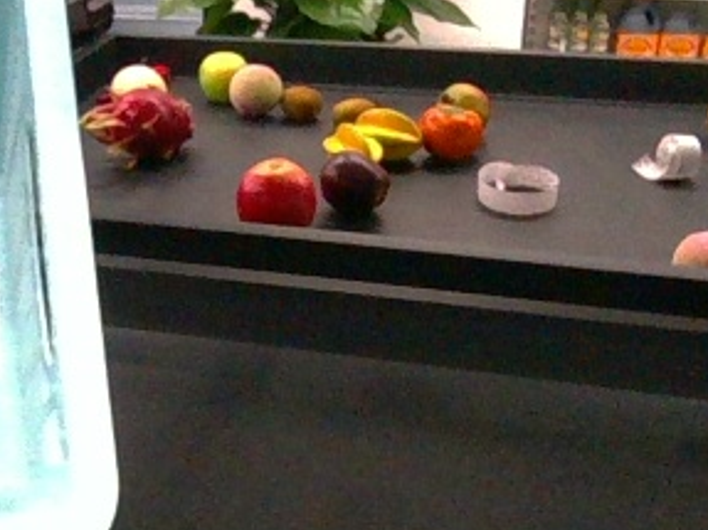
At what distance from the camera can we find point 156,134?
1.324 metres

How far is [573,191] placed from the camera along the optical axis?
1.293 meters

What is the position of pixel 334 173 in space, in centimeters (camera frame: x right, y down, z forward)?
(-2.6, -11.0, 120.5)

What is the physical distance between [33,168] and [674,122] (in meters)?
1.314

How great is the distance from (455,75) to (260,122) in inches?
13.79

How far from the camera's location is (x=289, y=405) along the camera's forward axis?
86.7 centimetres

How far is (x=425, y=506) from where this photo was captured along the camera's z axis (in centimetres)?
75.8

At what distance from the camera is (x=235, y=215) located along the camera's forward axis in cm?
120.5

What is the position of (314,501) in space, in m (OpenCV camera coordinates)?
(-0.031, 0.185, 0.757)

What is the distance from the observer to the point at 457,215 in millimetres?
1226

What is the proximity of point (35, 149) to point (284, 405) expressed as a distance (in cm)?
52.5

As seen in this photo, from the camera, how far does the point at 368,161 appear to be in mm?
1205

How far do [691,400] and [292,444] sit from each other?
363 mm

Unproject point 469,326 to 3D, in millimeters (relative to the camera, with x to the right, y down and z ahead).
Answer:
(104, 57, 904)

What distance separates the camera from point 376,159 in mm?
1300

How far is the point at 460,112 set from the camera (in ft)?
4.520
